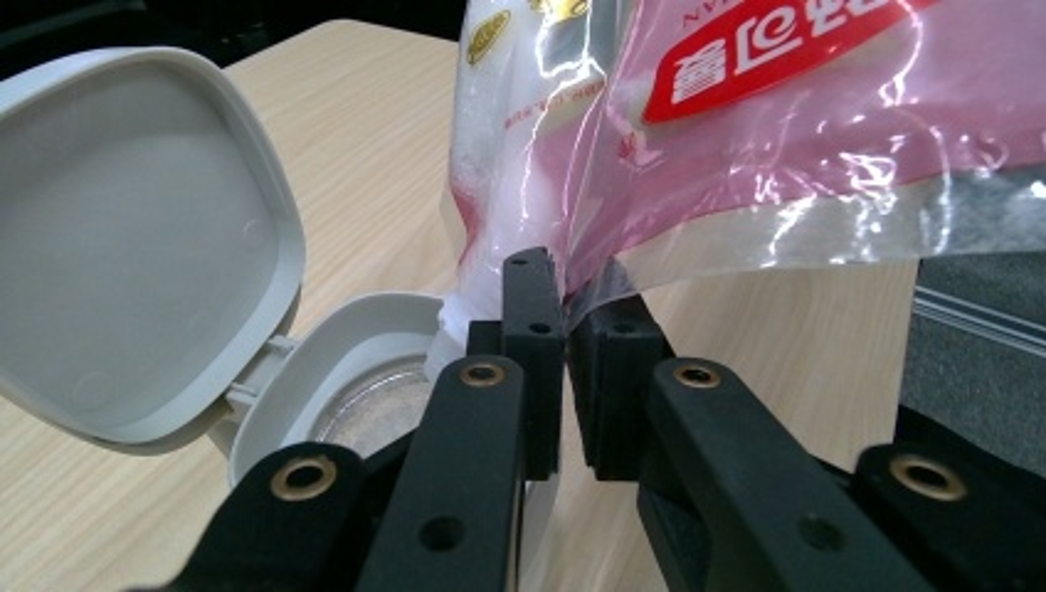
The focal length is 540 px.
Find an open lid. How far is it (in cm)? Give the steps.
Position in the image: (136, 233)
Edges: (152, 48), (152, 455)
Size in the image = 455 - 48 = 407 px
True size: about 8.8 cm
Depth = focal length * true size / size in the image = 540 * 8.8 / 407 = 11.7 cm
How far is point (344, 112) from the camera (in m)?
0.447
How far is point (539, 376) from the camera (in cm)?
8.5
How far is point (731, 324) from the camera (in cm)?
28.0
